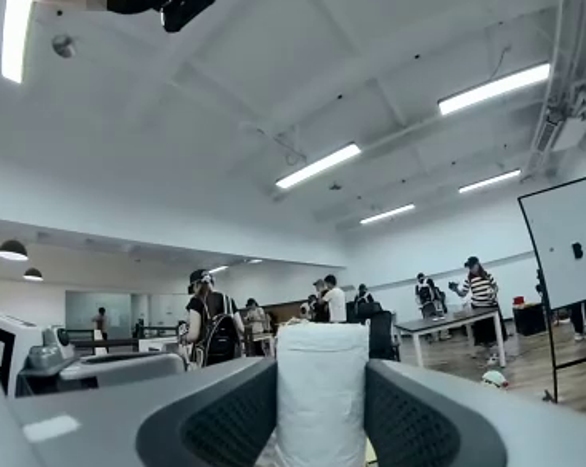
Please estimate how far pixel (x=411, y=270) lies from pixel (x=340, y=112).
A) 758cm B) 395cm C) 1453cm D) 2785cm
B
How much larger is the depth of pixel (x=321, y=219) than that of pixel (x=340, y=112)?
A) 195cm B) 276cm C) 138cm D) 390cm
B
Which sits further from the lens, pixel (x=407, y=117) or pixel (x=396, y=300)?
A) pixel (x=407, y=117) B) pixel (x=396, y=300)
B
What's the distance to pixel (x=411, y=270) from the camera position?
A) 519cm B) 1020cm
A
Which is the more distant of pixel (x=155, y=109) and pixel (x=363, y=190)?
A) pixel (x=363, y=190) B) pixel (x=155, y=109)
A
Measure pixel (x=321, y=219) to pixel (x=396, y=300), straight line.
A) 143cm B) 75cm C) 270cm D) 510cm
C
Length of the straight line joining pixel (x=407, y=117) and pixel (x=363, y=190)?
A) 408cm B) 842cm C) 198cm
C
